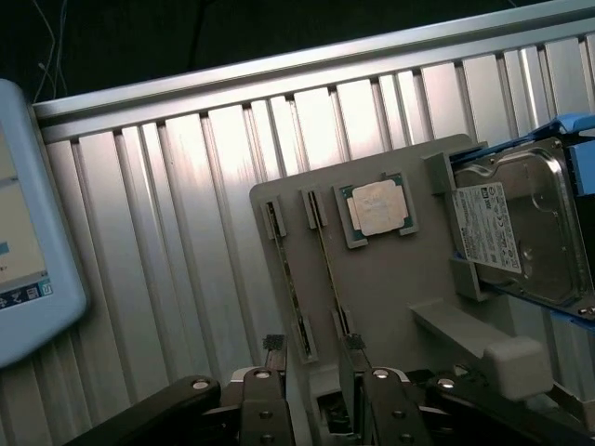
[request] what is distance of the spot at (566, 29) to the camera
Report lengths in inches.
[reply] 13.2 in.
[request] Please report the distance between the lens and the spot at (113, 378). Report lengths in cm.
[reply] 33.3 cm.
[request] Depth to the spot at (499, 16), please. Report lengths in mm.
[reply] 334 mm.
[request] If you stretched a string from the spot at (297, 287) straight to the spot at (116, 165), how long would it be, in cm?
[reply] 19.7 cm.
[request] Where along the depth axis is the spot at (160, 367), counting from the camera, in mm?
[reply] 333 mm.
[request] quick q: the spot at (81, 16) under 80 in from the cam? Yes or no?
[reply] Yes.
